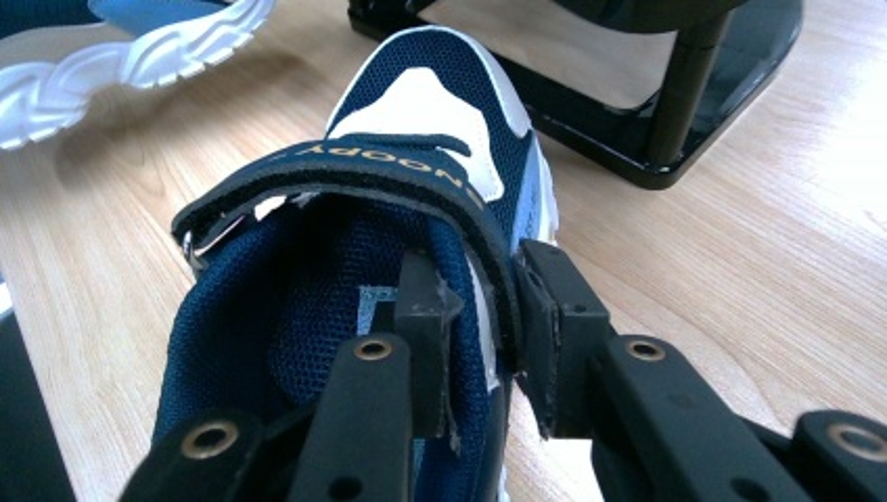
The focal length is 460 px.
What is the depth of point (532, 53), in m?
0.300
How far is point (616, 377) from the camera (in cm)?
6.7
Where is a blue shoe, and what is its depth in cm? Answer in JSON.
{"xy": [423, 174], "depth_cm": 9.1}
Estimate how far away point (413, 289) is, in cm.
8.5
